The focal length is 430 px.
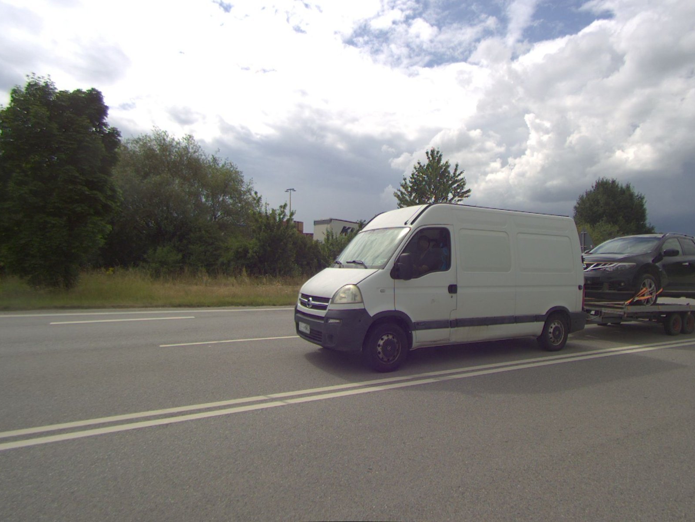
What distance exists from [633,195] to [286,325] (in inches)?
2326

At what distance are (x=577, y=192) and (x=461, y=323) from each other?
5833 cm

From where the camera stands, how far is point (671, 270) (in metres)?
9.43

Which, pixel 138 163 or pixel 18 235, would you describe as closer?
pixel 18 235

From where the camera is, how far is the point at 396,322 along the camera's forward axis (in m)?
6.17

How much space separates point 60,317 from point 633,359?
11471mm

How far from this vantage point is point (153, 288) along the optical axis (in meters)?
16.9

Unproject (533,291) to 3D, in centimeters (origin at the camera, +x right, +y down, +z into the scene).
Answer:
(320, 50, 729)

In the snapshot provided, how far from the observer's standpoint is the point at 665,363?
256 inches

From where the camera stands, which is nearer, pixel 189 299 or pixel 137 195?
pixel 189 299

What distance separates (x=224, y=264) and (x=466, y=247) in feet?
73.4

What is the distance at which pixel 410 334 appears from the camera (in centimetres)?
612

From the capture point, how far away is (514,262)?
7.10m

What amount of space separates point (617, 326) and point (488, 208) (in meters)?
5.81

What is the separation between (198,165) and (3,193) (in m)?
16.2

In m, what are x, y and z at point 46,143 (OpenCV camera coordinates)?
(-11.78, -4.41, 17.01)

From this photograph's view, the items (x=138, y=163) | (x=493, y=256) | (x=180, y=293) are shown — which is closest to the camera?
(x=493, y=256)

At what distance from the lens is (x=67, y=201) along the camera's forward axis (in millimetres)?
16771

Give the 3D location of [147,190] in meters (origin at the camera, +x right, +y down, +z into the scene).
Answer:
(-12.90, -4.36, 27.86)

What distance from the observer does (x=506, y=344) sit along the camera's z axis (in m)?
7.80

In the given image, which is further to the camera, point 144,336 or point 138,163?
point 138,163

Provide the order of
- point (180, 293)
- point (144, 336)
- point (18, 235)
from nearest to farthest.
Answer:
point (144, 336) → point (180, 293) → point (18, 235)

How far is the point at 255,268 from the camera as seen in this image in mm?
28214
